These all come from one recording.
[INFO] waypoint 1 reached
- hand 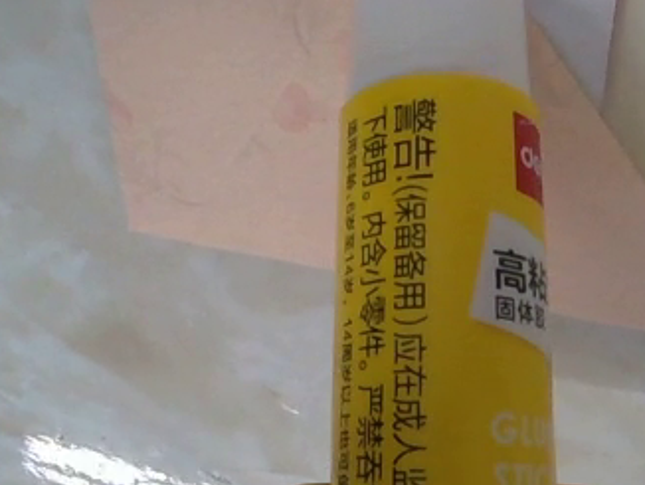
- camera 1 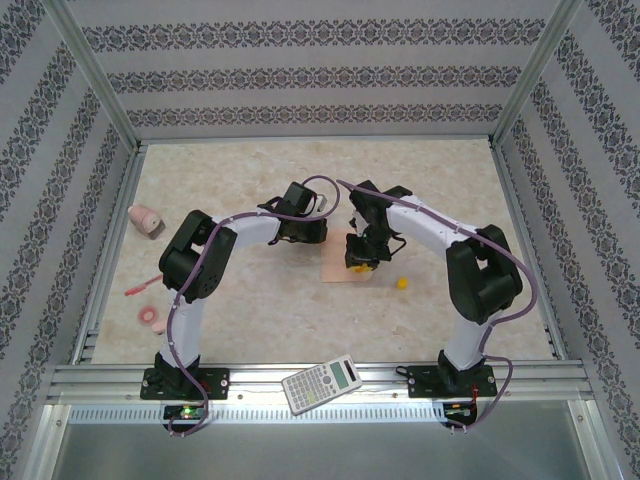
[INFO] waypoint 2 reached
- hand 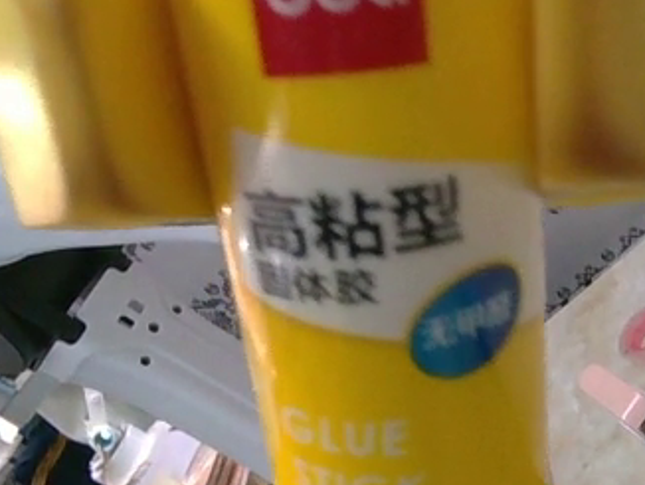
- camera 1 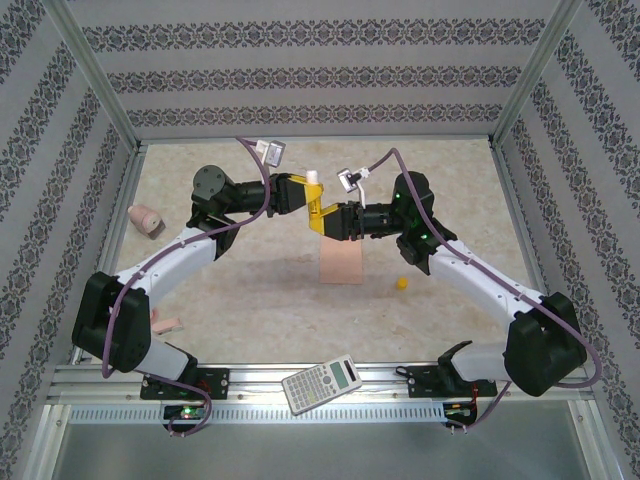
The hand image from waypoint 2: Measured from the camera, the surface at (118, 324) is 41.3 cm away.
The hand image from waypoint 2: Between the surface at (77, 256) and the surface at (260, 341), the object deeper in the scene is the surface at (77, 256).
